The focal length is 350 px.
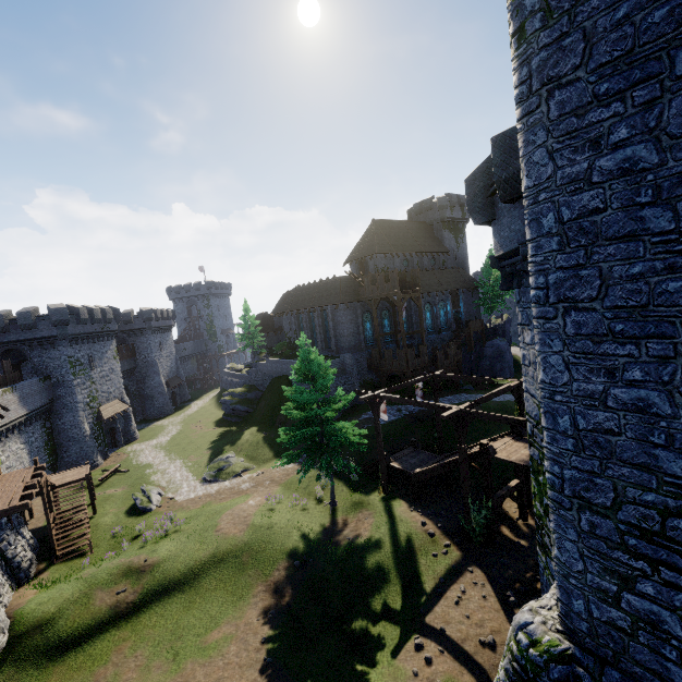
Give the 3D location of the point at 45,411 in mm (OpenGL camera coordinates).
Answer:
(-28853, -6840, -33861)

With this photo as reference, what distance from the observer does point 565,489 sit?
6.60m

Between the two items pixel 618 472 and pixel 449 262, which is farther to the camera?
pixel 449 262

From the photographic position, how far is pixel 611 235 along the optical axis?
17.8ft

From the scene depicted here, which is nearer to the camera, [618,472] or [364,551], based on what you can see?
[618,472]

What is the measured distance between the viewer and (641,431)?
553 centimetres

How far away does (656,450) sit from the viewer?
17.8 feet

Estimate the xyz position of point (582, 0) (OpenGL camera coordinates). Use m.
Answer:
(3.64, 5.13, -5.24)

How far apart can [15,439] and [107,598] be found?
19.9 metres

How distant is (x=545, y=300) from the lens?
21.0 ft

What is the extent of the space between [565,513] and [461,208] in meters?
57.5

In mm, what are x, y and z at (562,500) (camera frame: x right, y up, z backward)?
(4237, -3048, -6712)

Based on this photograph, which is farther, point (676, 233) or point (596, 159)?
point (596, 159)

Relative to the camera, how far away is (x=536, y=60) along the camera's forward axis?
584 cm

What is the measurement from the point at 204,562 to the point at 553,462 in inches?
760

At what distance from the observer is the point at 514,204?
10554mm

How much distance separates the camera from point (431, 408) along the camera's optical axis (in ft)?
59.1

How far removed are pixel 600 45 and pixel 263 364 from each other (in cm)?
4622

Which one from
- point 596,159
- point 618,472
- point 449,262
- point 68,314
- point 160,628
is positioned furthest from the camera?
point 449,262

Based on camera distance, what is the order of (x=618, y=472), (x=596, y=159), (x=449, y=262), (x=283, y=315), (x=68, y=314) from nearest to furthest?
1. (x=596, y=159)
2. (x=618, y=472)
3. (x=68, y=314)
4. (x=283, y=315)
5. (x=449, y=262)

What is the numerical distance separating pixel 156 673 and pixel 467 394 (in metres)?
33.9

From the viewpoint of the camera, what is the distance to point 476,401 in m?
17.6

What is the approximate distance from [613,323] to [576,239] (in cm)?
149
